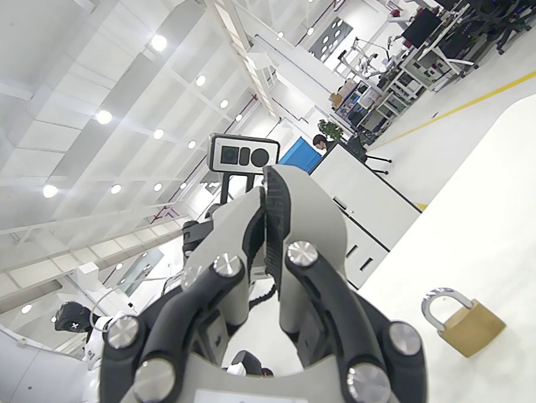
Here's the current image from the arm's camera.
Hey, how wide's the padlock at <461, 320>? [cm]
4.5
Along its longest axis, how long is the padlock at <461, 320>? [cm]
6.4
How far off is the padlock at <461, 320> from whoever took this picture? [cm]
23.4
